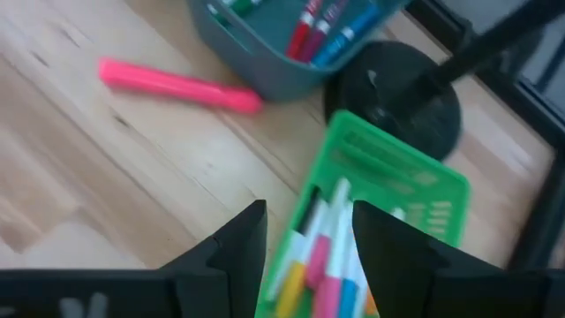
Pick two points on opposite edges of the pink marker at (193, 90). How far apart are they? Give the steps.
Physical size: about 12.0 cm
Edge pixels: (98, 69), (261, 106)
Size in pixels = sqrt((261 - 98)^2 + (106 - 69)^2) = 167 px
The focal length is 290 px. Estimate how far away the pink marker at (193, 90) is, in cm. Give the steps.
Depth = focal length * physical size / size in pixels = 290 * 12.0 / 167 = 20.8 cm
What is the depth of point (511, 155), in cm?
29.4
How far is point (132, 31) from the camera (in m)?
0.23
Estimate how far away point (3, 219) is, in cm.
18.0
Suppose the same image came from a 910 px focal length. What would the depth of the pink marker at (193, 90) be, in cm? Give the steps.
Depth = focal length * physical size / size in pixels = 910 * 12.0 / 167 = 65.4 cm
